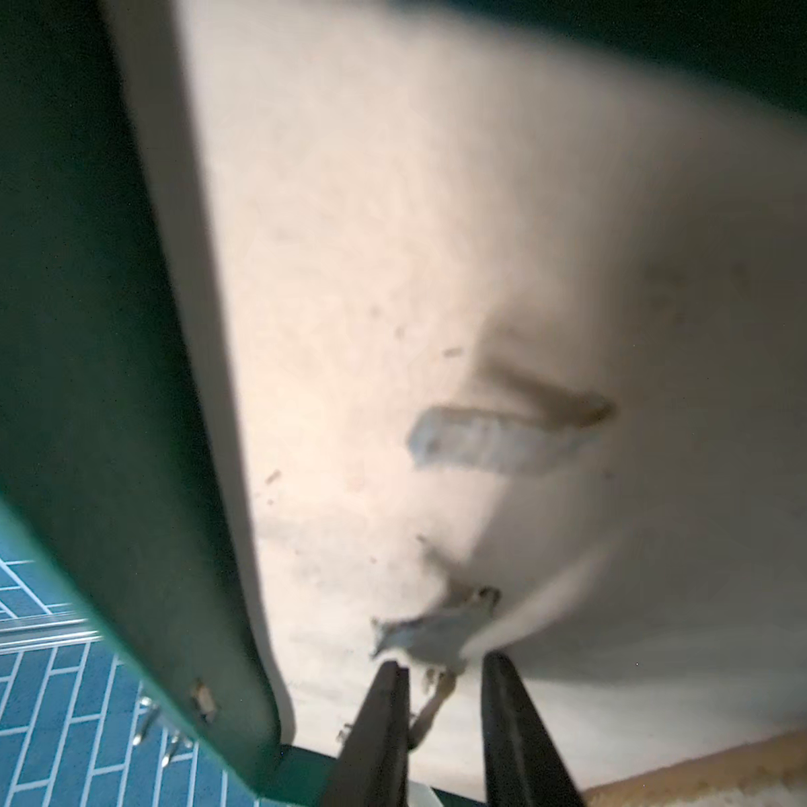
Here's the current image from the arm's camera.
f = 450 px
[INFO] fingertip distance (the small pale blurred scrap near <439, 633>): 0.6 in
